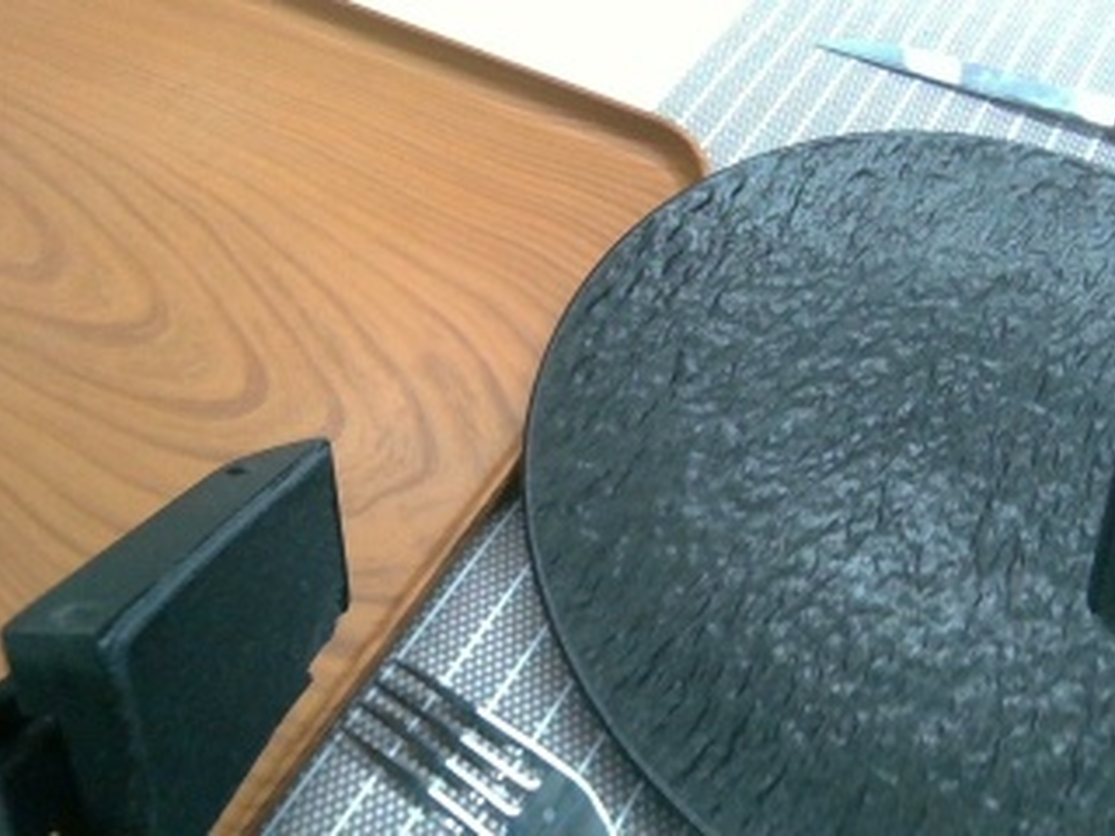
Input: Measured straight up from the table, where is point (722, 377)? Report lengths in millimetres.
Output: 15 mm
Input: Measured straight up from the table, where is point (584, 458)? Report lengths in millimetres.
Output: 20 mm
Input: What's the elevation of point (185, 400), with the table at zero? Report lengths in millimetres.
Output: 0 mm
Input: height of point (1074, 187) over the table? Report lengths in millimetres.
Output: 22 mm
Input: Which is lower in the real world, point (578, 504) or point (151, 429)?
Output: point (151, 429)
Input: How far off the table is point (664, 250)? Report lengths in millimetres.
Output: 22 mm
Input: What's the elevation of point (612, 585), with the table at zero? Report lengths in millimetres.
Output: 20 mm
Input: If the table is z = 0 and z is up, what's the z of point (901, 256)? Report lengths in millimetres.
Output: 15 mm
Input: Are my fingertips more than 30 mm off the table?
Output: yes
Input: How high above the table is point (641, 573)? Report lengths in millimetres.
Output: 18 mm
